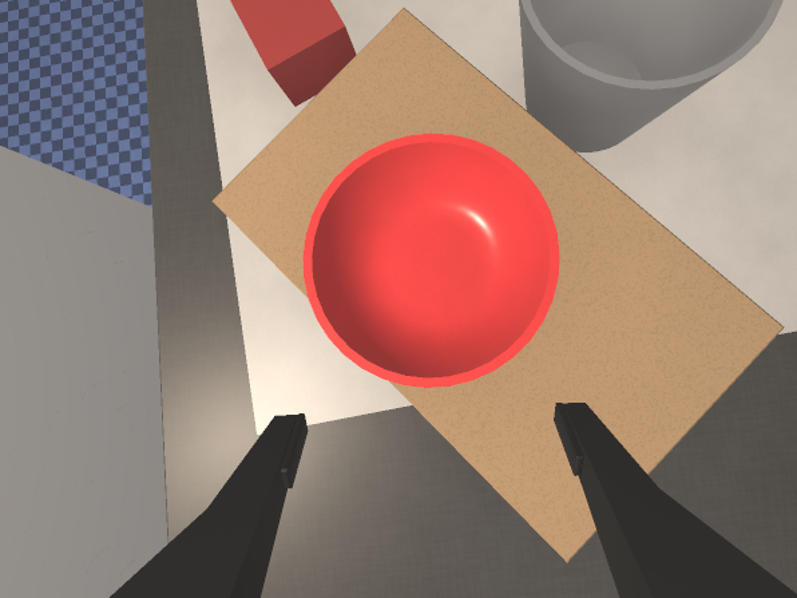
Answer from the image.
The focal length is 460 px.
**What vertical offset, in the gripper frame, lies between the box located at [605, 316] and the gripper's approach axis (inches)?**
0.5 inches up

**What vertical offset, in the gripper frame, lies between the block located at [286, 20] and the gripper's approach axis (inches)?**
4.3 inches up

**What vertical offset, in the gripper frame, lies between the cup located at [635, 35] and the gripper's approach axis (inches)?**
4.0 inches up

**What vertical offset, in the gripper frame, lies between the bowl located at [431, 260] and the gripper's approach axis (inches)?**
1.1 inches up

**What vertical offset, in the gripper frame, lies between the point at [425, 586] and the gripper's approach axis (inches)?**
5.3 inches down

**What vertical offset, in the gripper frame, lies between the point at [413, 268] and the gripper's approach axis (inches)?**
1.0 inches up

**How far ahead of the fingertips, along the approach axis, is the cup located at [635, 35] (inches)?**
6.1 inches

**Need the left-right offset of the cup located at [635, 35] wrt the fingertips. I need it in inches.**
4.2 inches to the right

